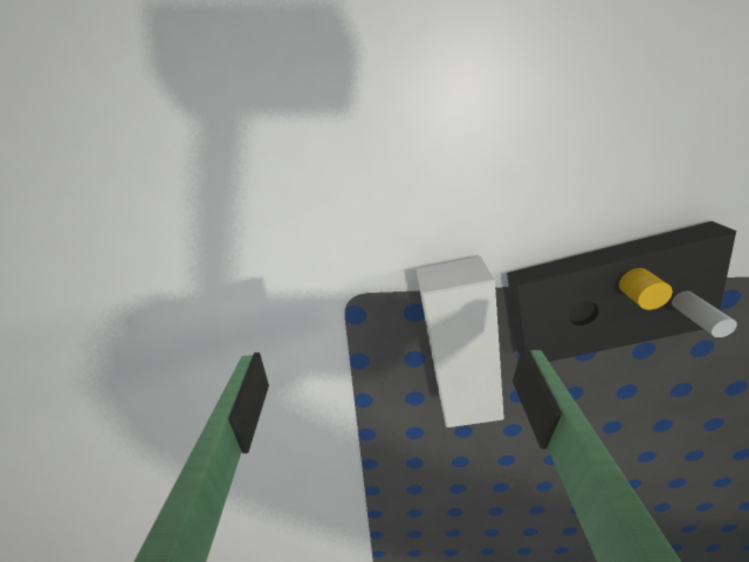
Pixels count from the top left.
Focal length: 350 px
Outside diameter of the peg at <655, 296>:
0.5 inches
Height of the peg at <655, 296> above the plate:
0.5 inches
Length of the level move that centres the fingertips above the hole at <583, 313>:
3.3 inches
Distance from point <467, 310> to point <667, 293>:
2.9 inches
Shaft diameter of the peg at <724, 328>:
0.3 inches
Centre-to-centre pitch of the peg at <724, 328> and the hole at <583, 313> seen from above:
1.5 inches
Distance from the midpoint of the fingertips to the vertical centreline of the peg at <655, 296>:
3.9 inches
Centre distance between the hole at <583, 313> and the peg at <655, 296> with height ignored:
0.9 inches
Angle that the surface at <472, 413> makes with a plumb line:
90 deg
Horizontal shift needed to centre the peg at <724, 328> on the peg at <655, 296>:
1.0 inches
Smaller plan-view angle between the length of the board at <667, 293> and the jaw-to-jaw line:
16 deg
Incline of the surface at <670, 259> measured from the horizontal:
0 deg
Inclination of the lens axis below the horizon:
61 deg
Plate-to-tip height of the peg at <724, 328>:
0.8 inches
